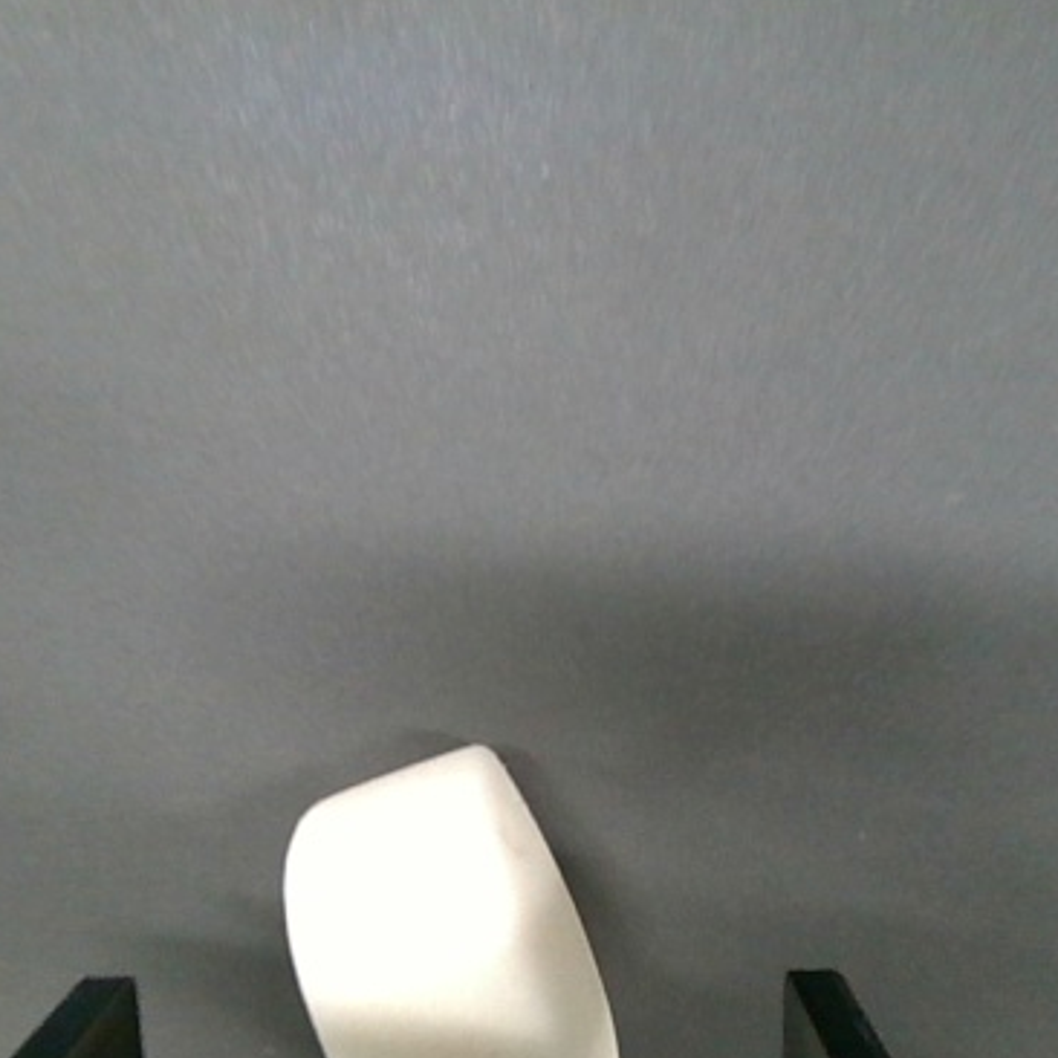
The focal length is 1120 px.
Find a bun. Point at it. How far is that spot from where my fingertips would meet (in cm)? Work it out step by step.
Where the fingertips would meet: pixel (467, 1049), depth ≈ 16.4 cm
Bun: pixel (455, 961), depth ≈ 15.4 cm
Forward = object depth - fingertip depth = 15.4 - 16.4 = -1.0 cm
Right of the fingertips ≈ -0.1 cm
Down from the fingertips ≈ -1.6 cm
Distance = √(forward² + right² + down²) = √((-1.0)² + (-0.1)² + (-1.6)²) = 1.9 cm
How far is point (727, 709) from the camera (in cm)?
17.9
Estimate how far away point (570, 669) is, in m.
0.179
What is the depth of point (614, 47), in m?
0.159
